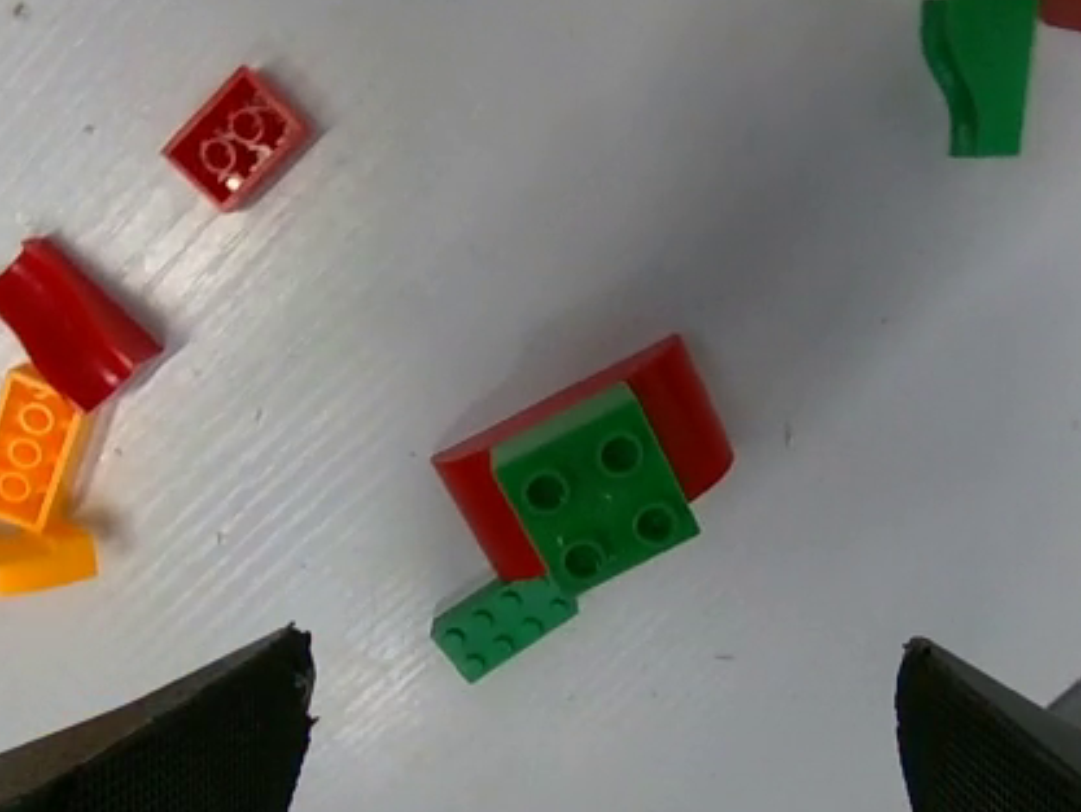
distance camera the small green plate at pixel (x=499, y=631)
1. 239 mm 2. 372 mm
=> 1.
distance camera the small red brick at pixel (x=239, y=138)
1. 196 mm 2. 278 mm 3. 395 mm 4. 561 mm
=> 1.
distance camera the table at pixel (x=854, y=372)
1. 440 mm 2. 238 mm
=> 2.
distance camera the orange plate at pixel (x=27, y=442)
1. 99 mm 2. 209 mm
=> 2.
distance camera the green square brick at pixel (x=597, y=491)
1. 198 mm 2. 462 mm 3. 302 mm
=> 1.
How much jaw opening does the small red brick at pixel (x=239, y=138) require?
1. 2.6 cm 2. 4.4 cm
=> 1.
